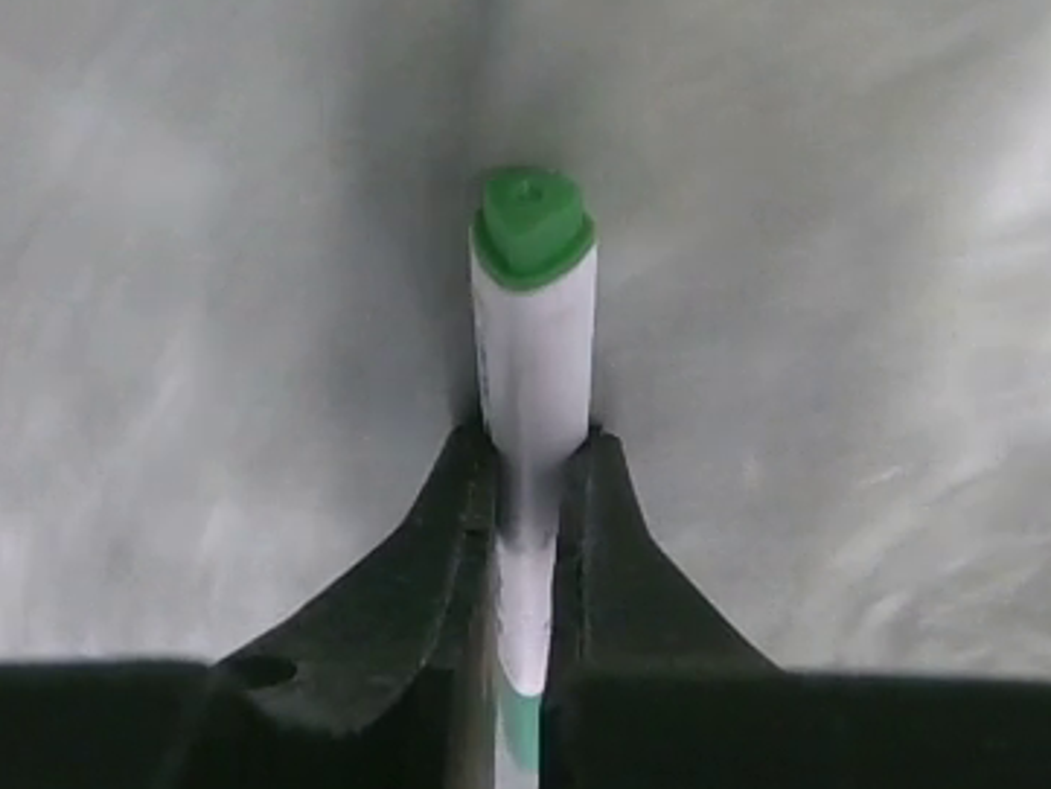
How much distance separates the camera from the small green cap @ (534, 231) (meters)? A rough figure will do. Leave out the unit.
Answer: 0.11
